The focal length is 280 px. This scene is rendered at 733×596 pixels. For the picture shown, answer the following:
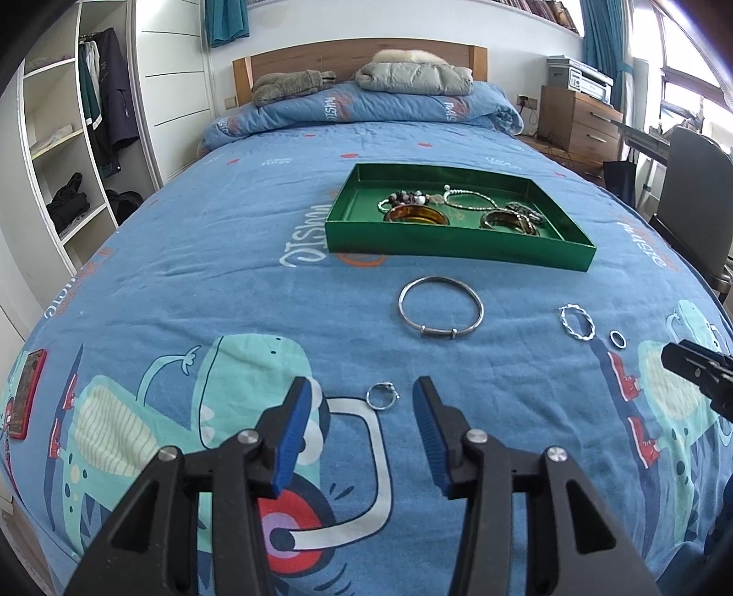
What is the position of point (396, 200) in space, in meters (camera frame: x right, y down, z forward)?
(0.043, -0.137, 0.334)

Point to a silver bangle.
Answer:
(441, 308)

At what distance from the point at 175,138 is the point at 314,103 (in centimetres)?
80.4

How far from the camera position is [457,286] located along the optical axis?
9.48 inches

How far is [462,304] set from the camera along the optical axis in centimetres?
22.5

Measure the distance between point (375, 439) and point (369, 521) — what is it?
0.052m

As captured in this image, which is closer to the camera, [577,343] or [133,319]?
[577,343]

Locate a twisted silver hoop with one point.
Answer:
(576, 322)

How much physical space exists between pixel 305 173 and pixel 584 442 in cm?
57.3

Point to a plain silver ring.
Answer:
[617,339]

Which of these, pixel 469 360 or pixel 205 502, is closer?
pixel 205 502

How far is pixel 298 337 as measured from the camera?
0.702 ft

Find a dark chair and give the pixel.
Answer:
(697,193)

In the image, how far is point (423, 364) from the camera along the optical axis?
19.2cm

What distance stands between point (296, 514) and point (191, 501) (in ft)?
0.316

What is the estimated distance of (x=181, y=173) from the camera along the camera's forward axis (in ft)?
2.548

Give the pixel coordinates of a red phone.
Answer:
[29, 394]

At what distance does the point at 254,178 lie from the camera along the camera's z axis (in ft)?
1.718

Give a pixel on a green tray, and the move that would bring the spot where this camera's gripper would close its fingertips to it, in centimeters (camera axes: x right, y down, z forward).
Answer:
(458, 250), offset (9.5, -9.2, 13.1)

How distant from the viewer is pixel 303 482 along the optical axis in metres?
0.142

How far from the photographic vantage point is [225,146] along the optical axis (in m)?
0.995

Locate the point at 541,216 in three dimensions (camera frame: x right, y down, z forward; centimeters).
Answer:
(24.9, -12.8, 31.9)

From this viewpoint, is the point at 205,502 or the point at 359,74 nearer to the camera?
the point at 205,502
